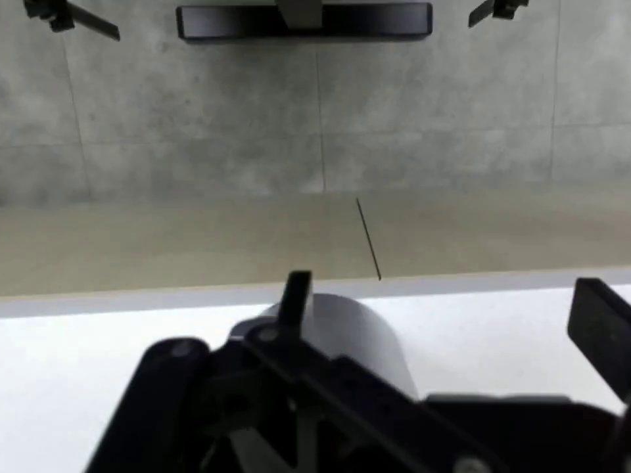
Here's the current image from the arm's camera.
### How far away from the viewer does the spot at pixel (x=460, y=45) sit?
116.0 cm

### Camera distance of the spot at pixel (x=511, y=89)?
117.7 cm

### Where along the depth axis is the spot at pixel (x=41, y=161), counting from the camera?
127.5 cm

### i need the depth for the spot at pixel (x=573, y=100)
117.6 cm

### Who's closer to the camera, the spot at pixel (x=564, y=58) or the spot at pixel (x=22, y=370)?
the spot at pixel (x=22, y=370)

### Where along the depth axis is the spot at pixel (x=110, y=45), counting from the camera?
119.6 cm

